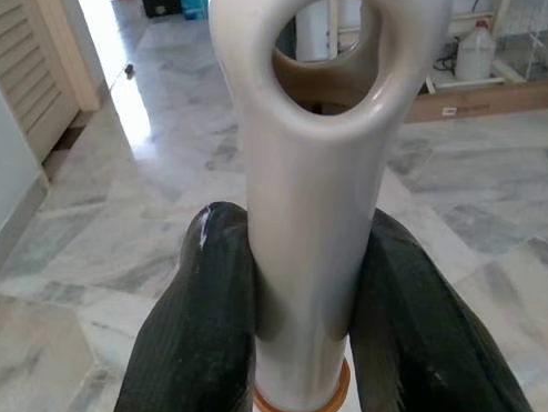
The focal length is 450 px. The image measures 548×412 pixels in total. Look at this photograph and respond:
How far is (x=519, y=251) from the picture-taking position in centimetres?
114.8

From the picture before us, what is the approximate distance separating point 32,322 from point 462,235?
1.13 m

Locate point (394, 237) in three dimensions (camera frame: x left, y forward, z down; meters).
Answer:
(-0.021, 0.078, 0.005)

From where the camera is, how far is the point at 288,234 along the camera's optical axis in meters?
0.07

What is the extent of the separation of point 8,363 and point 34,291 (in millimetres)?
227

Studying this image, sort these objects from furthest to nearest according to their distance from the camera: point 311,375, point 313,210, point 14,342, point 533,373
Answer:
point 14,342, point 533,373, point 311,375, point 313,210

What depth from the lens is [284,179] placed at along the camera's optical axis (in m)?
0.07

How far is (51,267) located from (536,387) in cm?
123.0

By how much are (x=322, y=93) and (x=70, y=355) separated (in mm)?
1146

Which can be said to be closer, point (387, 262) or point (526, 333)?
point (387, 262)

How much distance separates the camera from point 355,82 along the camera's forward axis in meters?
0.07

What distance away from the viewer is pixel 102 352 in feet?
3.40

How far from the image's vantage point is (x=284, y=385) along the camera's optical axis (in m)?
0.10

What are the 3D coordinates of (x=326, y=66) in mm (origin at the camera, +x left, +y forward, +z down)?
(-8, 66, -20)

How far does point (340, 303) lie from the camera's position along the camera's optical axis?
8.1cm

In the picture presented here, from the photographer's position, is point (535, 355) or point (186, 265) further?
point (535, 355)

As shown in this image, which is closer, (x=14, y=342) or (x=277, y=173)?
(x=277, y=173)

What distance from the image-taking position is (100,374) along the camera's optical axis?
3.261 feet

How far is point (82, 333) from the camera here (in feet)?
3.57

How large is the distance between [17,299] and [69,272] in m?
0.14

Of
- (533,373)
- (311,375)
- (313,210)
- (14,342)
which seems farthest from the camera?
(14,342)

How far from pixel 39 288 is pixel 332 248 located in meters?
1.34

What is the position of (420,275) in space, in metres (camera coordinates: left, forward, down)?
(-0.023, 0.071, 0.011)
